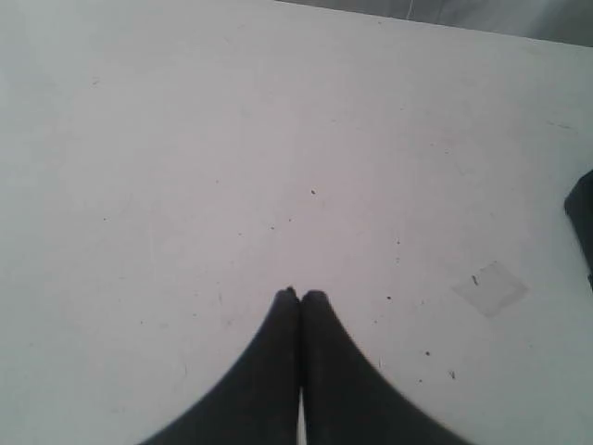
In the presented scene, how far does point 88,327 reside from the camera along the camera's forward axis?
11.01 inches

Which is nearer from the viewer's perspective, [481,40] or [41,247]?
[41,247]

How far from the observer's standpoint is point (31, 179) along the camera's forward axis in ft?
1.235

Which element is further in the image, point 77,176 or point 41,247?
point 77,176

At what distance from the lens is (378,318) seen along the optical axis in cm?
30.6

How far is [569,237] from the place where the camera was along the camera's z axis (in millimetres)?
382

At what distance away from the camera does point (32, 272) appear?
308mm

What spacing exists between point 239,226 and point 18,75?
1.035ft

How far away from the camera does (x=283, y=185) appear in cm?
39.7

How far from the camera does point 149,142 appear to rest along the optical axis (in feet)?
1.392

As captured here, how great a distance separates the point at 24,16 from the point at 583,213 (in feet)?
2.143

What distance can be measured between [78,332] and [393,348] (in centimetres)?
19.3

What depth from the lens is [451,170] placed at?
1.423 ft

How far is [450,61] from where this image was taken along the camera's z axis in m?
0.582

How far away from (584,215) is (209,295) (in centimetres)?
30.9

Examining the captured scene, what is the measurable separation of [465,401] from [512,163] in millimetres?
264

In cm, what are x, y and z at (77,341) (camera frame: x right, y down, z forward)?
(-12.8, 8.2, 27.2)

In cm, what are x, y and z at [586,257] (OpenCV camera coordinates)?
(23.1, 4.4, 36.6)

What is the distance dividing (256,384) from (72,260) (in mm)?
285

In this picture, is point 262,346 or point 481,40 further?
point 481,40

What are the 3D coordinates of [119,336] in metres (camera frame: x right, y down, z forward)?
(-0.106, 0.081, 0.277)

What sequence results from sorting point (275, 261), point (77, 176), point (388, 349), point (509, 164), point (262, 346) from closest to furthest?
point (262, 346), point (388, 349), point (275, 261), point (77, 176), point (509, 164)

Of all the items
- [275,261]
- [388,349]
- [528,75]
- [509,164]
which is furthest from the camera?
[528,75]
